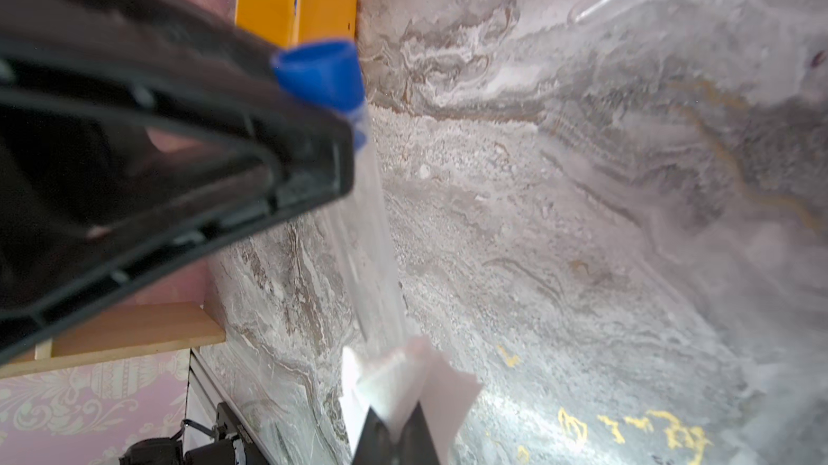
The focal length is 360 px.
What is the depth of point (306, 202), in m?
0.069
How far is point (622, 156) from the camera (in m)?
0.166
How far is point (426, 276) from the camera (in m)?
0.254
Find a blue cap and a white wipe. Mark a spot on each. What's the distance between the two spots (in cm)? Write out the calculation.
Blue cap: at (316, 70), depth ≈ 6.0 cm
White wipe: at (411, 376), depth ≈ 8.3 cm
Gap across the image ≈ 6.0 cm
Depth gap = 8.3 - 6.0 = 2.3 cm
Total distance = sqrt(gap across the image^2 + depth gap^2) = sqrt(6.0^2 + 2.3^2) = 6.4 cm
